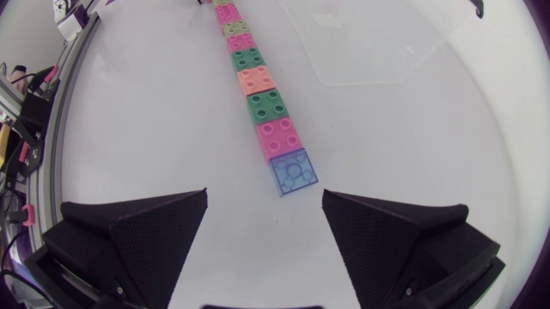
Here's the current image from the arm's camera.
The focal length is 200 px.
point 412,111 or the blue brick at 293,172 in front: The blue brick at 293,172.
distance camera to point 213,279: 14 centimetres.
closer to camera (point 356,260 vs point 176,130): Point 356,260.
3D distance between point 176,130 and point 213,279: 15 centimetres.
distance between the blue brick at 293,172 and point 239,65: 12 centimetres.
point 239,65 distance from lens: 19 centimetres.
